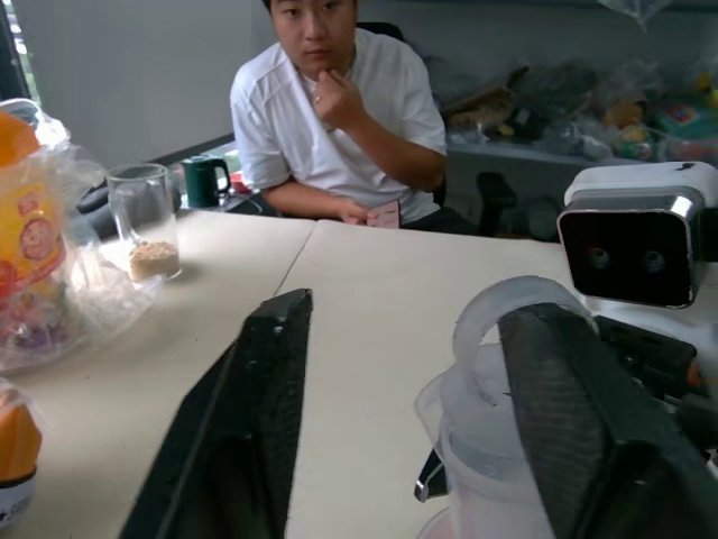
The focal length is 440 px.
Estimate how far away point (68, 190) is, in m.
0.395
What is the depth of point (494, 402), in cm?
11.3
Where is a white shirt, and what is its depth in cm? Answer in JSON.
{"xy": [283, 139], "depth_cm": 96.2}
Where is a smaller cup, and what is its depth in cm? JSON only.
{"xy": [140, 188], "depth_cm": 49.8}
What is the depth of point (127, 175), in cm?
50.6
